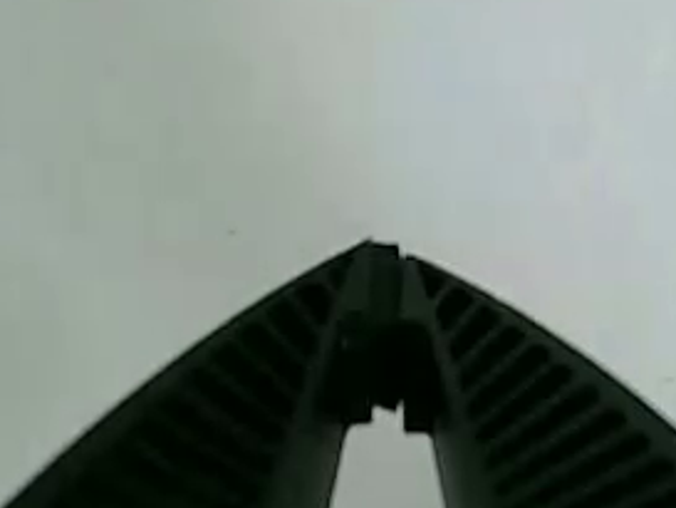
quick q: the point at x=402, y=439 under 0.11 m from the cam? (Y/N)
N
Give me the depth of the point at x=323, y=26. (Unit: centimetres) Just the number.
27.2
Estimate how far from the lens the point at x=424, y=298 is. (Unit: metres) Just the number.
0.124
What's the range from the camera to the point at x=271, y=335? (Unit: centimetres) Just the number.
11.7
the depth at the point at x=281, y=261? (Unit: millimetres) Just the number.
283
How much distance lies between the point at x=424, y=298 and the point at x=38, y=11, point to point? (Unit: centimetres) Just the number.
20.1
